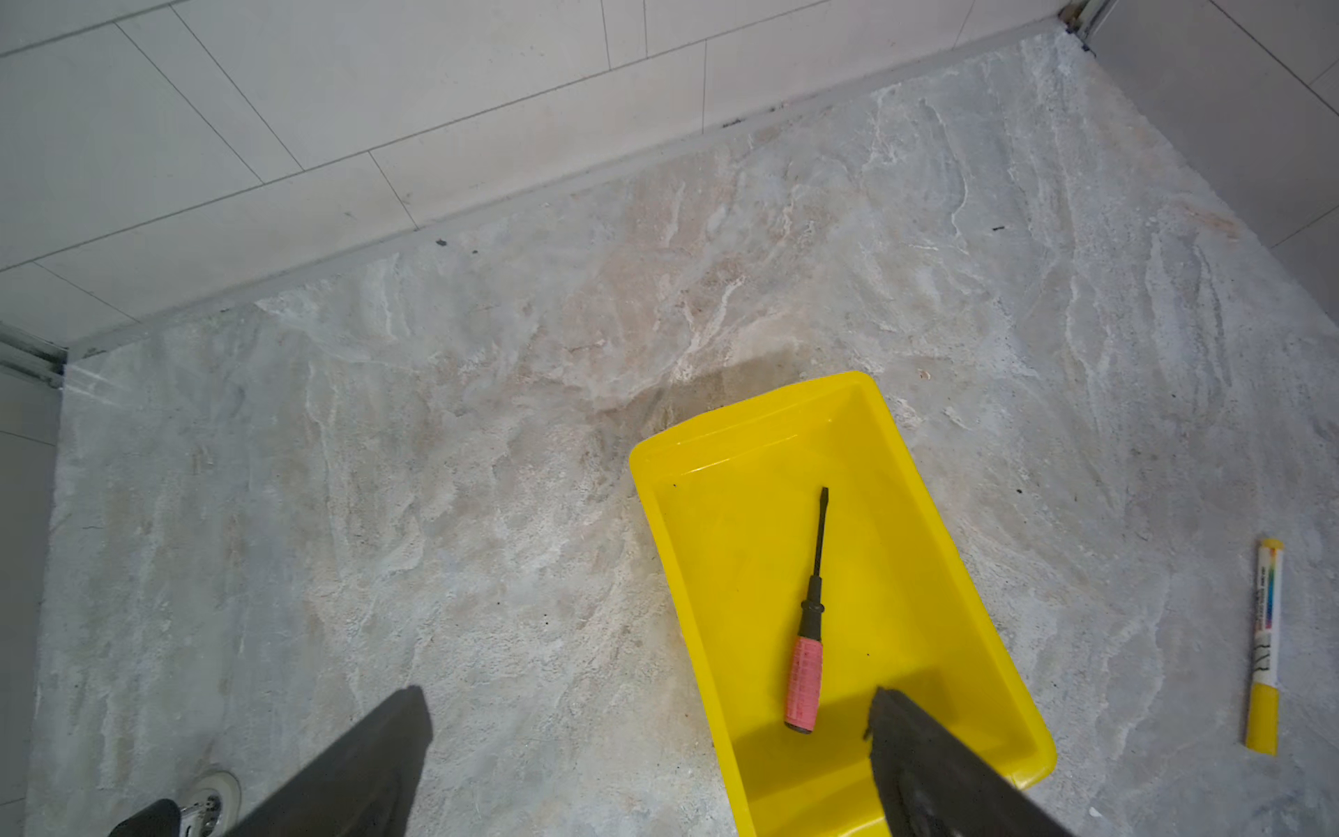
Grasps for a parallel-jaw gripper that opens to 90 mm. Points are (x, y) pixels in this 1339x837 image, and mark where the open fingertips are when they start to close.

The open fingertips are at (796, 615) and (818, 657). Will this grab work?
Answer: No

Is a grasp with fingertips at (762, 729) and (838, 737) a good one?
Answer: No

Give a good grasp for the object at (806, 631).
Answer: [[786, 629], [827, 642]]

